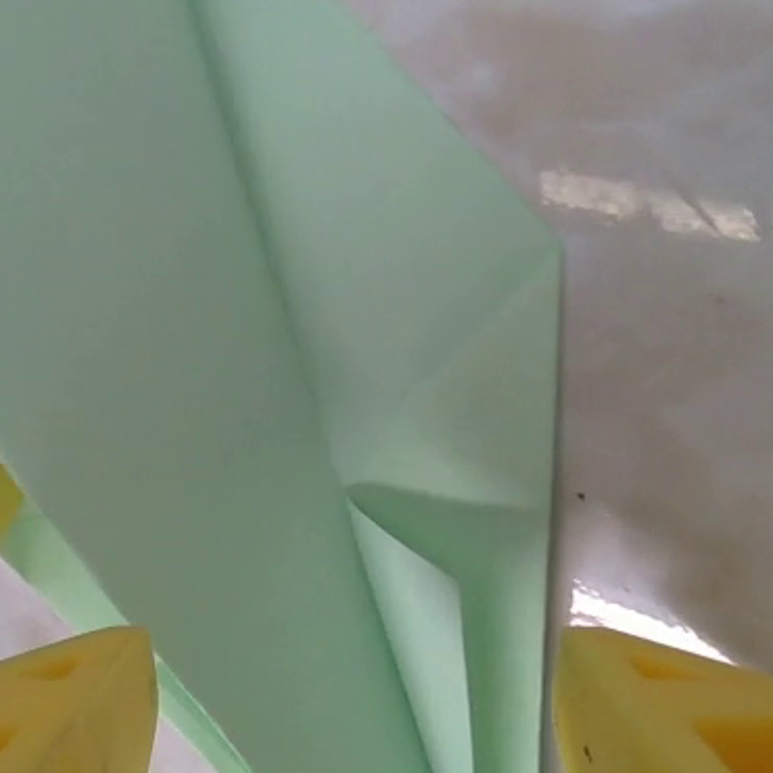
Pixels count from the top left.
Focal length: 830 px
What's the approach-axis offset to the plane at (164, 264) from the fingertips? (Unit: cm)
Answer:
Roughly 5.4 centimeters ahead of the tips.
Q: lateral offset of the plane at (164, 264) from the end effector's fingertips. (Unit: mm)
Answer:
From here, 30 millimeters to the left.
